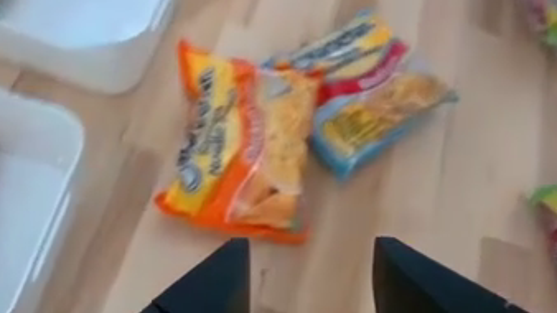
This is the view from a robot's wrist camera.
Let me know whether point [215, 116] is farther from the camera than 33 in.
No.
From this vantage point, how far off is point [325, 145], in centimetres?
42.6 cm.
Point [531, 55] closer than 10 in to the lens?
No.
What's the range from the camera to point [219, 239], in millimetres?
394 mm.
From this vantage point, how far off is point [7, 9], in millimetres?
429 mm.
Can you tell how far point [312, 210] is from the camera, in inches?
16.6 in.
